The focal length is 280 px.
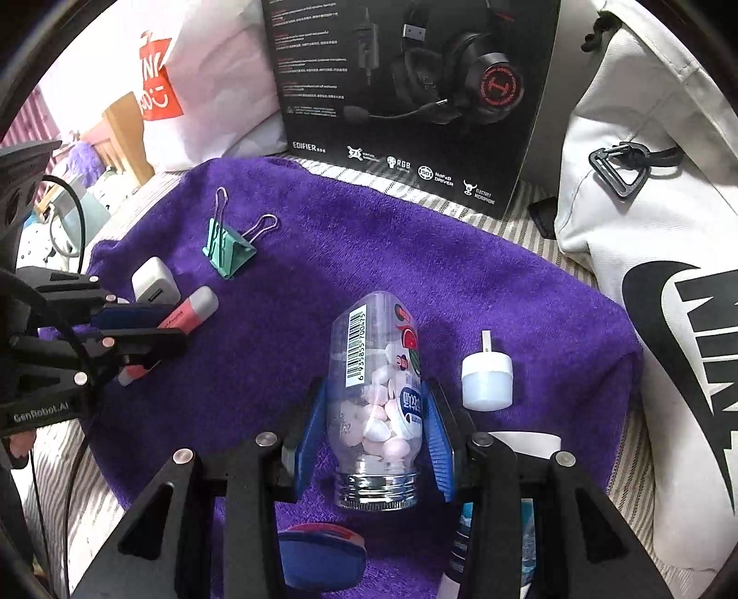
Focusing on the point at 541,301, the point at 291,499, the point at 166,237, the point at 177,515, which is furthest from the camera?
the point at 166,237

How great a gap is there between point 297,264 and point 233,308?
0.153ft

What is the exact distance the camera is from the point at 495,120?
0.424ft

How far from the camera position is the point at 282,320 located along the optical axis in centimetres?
14.5

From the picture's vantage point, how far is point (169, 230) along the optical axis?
0.570ft

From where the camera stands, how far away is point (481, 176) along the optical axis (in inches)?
6.59

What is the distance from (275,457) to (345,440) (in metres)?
0.026

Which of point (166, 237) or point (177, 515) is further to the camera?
point (166, 237)

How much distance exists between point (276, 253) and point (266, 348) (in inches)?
2.50

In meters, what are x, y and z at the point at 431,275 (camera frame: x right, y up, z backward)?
(0.030, 0.020, -0.148)

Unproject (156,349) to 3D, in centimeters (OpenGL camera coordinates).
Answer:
(-11.3, -1.9, -11.4)

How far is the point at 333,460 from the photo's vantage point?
110mm

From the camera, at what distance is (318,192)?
0.160 m

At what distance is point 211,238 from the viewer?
0.524 ft

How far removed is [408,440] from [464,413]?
2.2 cm

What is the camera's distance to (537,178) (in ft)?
0.602

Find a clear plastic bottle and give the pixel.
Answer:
[376,383]

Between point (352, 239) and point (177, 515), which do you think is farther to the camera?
point (352, 239)

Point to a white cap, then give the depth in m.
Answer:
(487, 383), 0.106 m
